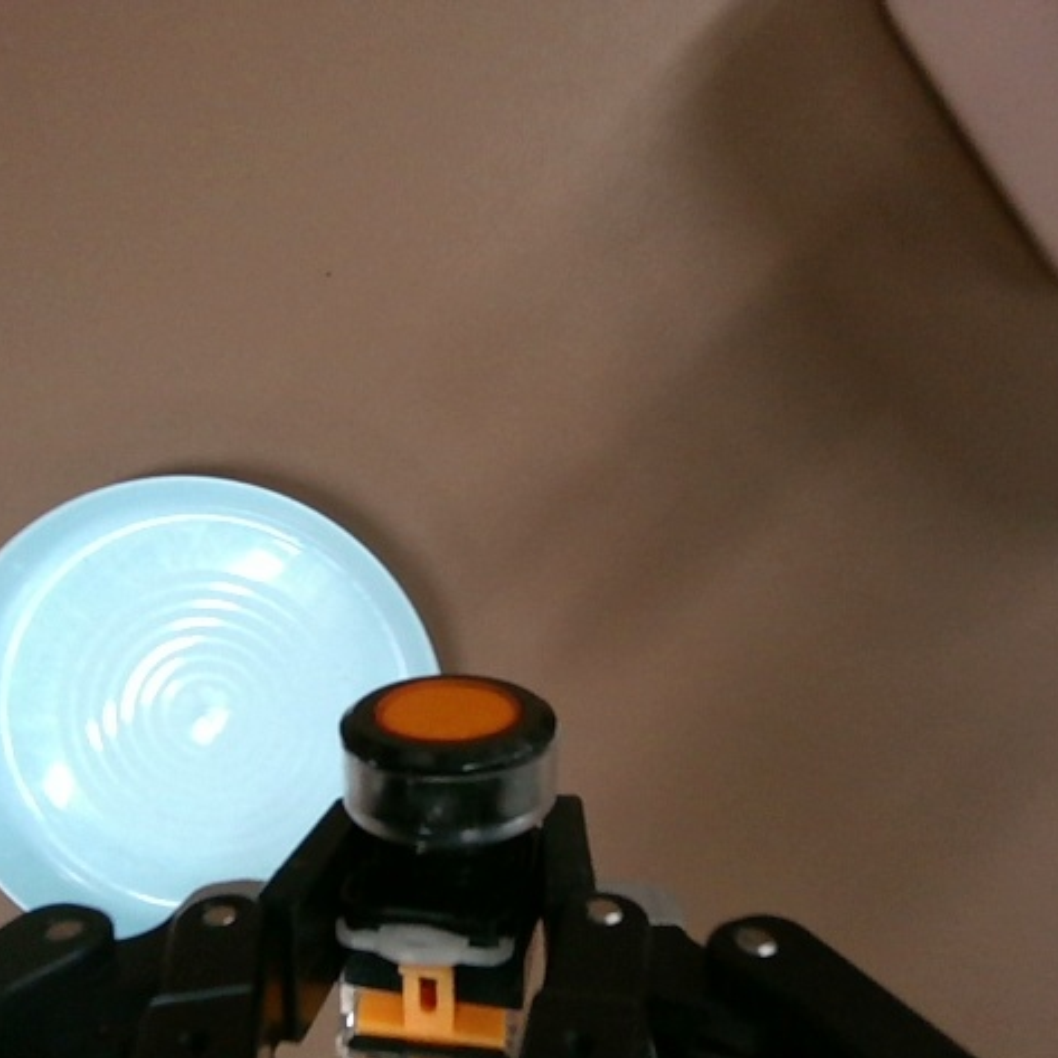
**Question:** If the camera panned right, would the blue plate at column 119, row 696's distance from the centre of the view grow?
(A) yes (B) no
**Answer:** A

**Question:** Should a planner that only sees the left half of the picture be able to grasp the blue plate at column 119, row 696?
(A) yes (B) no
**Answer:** A

